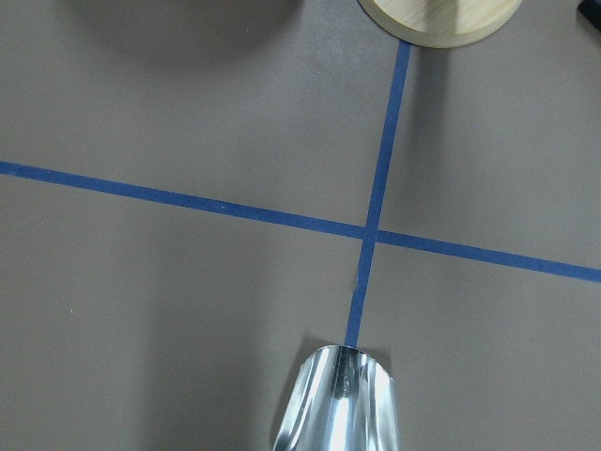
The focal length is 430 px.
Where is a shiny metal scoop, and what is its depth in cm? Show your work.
Pixel: (341, 409)
Edge pixels: (290, 397), (394, 397)
Size in the image = 394 - 290 = 104 px
Actual size: about 7.9 cm
Depth = focal length * actual size / size in the image = 430 * 7.9 / 104 = 32.7 cm
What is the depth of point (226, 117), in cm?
34.7
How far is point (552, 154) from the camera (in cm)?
34.8
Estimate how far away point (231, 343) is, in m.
0.340
